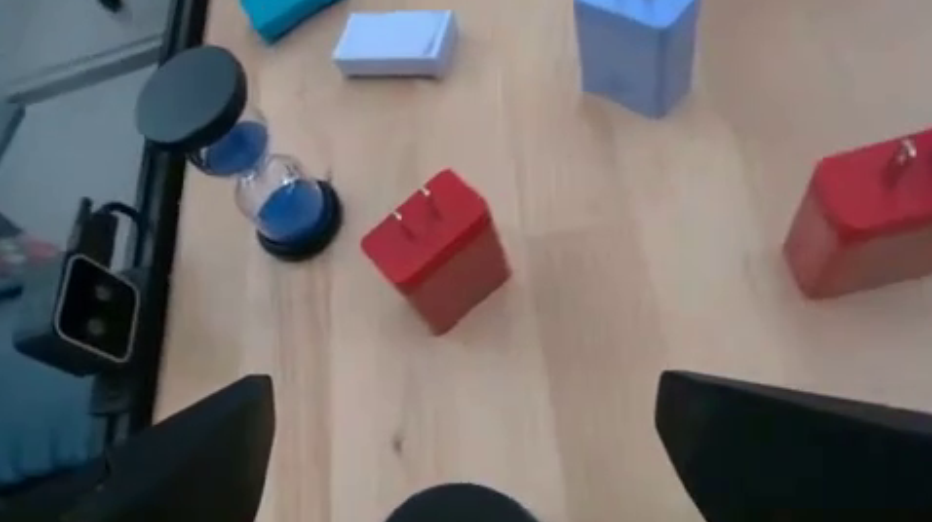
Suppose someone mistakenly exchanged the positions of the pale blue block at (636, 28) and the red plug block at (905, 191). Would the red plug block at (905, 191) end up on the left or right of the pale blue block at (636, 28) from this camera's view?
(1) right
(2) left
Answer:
2
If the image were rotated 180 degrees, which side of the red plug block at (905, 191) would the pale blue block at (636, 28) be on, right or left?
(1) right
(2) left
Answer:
1
